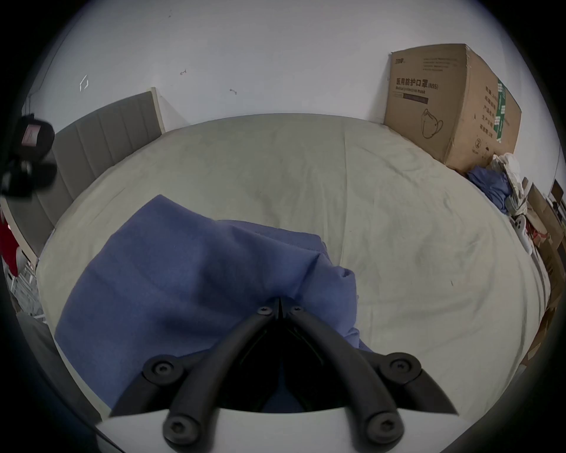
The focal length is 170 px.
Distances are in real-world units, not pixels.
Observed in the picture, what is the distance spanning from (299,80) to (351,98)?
0.321 metres

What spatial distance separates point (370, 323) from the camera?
0.336 ft

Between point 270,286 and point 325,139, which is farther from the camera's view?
point 325,139

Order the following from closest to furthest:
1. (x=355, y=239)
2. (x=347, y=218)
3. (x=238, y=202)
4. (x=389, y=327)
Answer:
(x=389, y=327) < (x=355, y=239) < (x=347, y=218) < (x=238, y=202)

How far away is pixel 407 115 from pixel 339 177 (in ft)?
2.450

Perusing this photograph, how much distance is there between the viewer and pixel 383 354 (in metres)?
0.084

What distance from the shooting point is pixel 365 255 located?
14.7 centimetres

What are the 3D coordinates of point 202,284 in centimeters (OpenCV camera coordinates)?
(-6.3, 4.5, 11.7)

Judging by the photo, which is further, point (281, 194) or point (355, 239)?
point (281, 194)

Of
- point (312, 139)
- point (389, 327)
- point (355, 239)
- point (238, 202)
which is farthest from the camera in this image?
point (312, 139)

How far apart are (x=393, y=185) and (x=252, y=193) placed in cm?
22.8

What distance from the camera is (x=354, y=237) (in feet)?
0.536

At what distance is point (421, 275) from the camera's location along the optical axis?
0.125m

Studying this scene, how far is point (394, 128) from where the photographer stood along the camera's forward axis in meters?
0.681

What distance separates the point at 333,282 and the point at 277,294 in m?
0.040

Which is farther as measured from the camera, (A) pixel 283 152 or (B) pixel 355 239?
(A) pixel 283 152

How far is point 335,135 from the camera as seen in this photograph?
439 millimetres

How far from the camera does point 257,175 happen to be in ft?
0.841

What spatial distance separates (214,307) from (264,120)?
73.4cm

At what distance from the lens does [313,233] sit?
168 mm

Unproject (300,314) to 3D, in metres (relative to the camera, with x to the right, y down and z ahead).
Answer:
(0.009, 0.046, 0.080)

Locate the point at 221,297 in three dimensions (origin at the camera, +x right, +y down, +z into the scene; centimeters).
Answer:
(-4.7, 5.4, 11.6)

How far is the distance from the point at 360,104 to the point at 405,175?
0.819 meters
